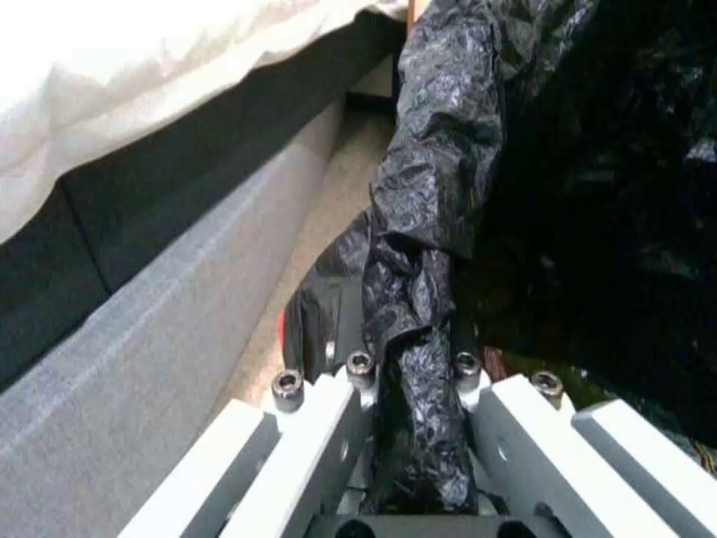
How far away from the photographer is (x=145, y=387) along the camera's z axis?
0.385 meters

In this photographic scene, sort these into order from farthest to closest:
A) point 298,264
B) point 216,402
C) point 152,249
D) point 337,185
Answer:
point 337,185, point 298,264, point 216,402, point 152,249

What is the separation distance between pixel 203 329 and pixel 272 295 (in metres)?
0.195

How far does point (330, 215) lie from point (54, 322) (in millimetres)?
560

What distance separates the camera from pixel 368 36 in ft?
2.541

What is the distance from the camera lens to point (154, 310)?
381mm

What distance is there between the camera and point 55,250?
309mm

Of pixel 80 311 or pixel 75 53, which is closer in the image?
pixel 75 53

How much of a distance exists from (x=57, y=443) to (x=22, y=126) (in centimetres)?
20.4

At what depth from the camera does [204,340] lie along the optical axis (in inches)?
18.26

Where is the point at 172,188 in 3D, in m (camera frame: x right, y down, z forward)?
(-0.209, -0.070, 0.405)

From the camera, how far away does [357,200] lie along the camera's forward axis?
0.863 metres

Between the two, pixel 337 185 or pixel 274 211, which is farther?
pixel 337 185

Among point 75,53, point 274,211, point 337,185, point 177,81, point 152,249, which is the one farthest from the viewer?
point 337,185

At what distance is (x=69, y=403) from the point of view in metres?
0.314

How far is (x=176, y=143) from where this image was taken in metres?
0.392

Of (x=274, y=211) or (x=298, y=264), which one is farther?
(x=298, y=264)

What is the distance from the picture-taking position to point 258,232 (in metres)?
0.559

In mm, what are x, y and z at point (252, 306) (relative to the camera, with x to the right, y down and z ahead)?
(-170, 39, 576)

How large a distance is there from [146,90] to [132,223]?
4.64 inches

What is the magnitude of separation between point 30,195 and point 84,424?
162mm

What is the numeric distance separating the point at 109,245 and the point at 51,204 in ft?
0.194

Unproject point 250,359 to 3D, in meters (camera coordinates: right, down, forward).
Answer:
(-0.170, 0.099, 0.562)
